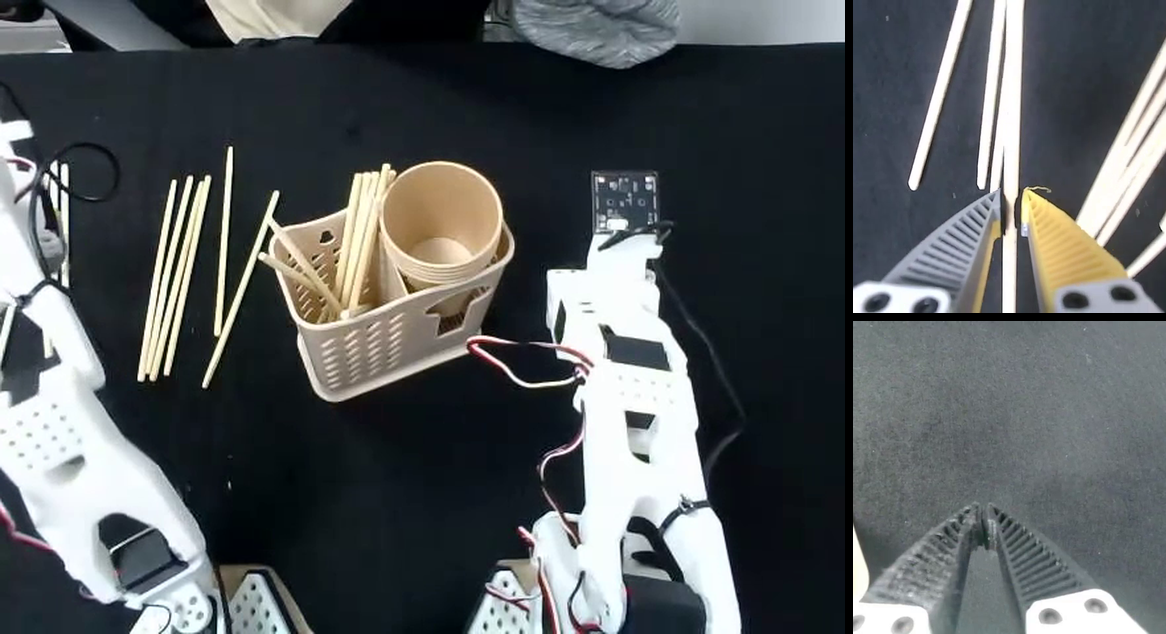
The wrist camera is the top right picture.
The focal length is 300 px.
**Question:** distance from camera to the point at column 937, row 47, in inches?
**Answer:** 6.8in, roughly.

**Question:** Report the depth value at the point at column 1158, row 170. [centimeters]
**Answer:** Looks like 19.1cm.

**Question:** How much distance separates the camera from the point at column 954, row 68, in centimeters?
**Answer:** 17.8cm or so.

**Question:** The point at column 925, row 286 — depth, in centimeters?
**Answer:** The camera is 8.2cm from the point at column 925, row 286.

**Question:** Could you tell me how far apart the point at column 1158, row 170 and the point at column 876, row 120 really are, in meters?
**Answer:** About 0.185m apart.

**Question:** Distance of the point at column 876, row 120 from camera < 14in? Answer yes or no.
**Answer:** Yes.

